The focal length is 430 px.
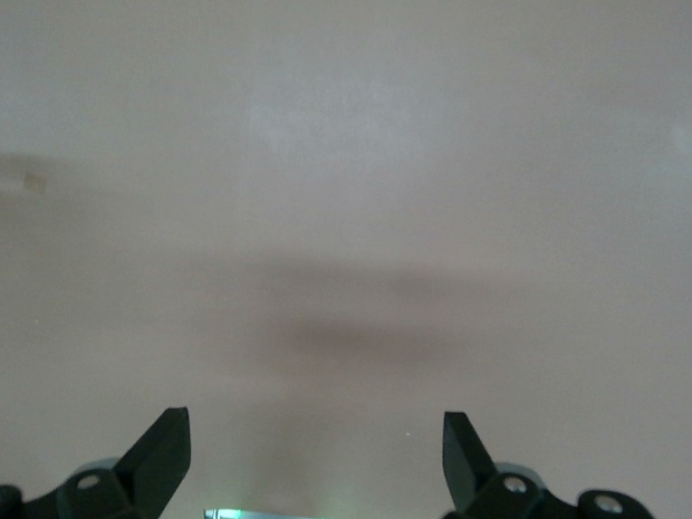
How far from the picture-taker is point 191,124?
558 millimetres

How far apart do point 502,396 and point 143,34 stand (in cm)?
68.6

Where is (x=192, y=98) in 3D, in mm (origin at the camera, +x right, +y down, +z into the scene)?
(-196, -205, 552)

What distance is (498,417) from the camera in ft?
2.06

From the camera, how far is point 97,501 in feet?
0.34

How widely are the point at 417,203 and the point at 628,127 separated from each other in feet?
0.95

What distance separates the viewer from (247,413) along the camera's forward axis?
24.82 inches

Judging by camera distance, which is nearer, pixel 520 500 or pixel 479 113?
pixel 520 500

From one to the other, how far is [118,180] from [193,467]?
1.417 feet

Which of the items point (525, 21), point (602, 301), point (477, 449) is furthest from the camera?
point (602, 301)

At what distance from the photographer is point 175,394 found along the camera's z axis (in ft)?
2.05

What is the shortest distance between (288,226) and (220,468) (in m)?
0.38

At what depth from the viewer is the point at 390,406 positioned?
0.63 meters

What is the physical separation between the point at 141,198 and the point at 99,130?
0.10 meters

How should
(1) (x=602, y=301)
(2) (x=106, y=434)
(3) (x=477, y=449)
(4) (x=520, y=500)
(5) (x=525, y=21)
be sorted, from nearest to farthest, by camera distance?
1. (4) (x=520, y=500)
2. (3) (x=477, y=449)
3. (5) (x=525, y=21)
4. (1) (x=602, y=301)
5. (2) (x=106, y=434)

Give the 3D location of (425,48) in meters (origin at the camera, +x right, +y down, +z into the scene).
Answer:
(0.100, -0.263, 0.538)

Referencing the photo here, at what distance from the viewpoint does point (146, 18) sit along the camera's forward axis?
53.4 cm

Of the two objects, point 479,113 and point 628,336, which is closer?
point 479,113

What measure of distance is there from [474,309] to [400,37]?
370 mm

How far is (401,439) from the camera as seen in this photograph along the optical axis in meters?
0.64

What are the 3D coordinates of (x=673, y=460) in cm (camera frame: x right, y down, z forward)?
(49.4, 30.3, 64.0)

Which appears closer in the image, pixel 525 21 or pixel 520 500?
pixel 520 500

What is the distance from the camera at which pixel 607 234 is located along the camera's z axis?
0.58 m
